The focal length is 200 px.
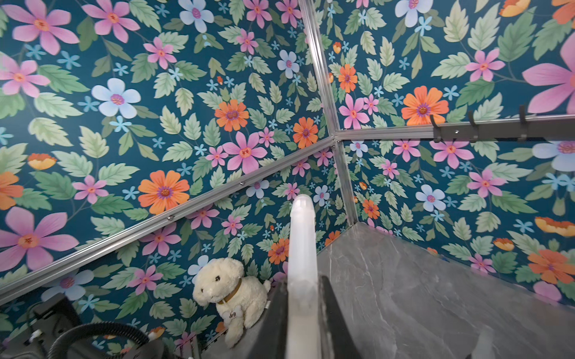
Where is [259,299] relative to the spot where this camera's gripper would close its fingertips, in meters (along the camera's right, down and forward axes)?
(-0.118, 0.316, 0.539)

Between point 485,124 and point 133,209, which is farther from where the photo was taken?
point 133,209

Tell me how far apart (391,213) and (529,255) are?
1.160 ft

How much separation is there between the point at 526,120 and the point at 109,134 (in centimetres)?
89.5

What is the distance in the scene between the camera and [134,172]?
513 millimetres

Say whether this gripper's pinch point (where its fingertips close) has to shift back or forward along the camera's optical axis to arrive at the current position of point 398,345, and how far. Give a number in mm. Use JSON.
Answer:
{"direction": "forward", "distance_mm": 363}

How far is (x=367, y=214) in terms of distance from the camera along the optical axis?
88.5 cm

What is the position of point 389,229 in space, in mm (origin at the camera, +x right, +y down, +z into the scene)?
(366, 202, 798)

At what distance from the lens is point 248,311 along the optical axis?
24.15 inches

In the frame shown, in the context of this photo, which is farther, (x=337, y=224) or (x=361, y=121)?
(x=337, y=224)

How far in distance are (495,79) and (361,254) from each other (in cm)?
57.1

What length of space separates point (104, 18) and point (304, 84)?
0.553 m

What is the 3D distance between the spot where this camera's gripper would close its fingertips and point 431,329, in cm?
56.2

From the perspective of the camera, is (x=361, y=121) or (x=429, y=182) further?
(x=361, y=121)

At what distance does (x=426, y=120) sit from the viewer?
1.809ft

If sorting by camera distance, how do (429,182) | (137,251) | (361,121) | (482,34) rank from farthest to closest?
(361,121) > (429,182) > (137,251) > (482,34)

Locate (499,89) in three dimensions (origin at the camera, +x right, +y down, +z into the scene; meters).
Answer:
(0.416, -0.165, 0.414)

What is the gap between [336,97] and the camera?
2.592 feet

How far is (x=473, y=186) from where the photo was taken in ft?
1.722

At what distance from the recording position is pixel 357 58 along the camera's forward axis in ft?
2.152

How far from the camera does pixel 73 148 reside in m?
0.451

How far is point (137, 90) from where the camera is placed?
1.640 ft

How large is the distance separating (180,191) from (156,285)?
260 millimetres

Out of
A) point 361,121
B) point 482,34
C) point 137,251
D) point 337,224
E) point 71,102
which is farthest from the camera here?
point 337,224

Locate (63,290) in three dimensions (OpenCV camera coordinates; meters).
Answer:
(-0.551, 0.254, 0.478)

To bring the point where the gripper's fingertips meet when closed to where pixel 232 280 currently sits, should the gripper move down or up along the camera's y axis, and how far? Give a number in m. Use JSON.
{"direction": "down", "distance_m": 0.243}

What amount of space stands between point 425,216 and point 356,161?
0.298m
